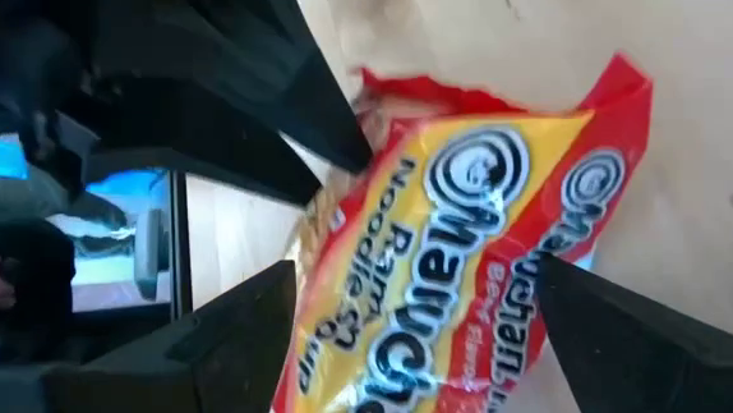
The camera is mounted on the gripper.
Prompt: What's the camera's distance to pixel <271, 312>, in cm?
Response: 8.1 centimetres

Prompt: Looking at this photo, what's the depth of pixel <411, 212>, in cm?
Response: 9.1 centimetres

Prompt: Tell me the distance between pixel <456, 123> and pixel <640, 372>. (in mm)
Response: 55 millimetres

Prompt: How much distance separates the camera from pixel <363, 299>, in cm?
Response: 9.8 centimetres

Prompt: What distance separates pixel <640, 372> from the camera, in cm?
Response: 6.4 centimetres

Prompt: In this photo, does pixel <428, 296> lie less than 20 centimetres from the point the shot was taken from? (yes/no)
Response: yes

